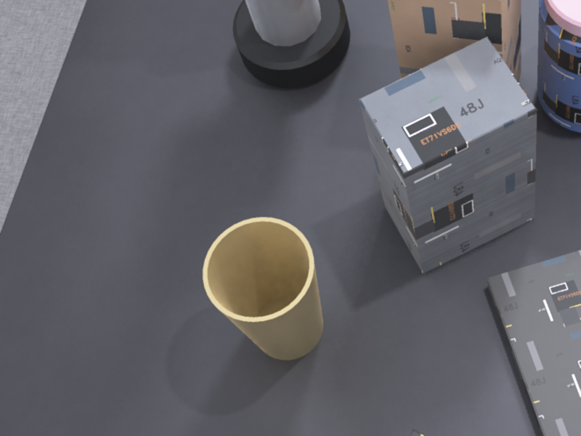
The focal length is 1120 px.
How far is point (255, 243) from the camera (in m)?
0.765
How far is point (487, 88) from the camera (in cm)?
70.0
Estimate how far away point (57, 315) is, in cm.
86.2
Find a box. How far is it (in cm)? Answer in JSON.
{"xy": [454, 152], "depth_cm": 68.9}
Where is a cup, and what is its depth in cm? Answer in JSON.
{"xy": [266, 284], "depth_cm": 81.1}
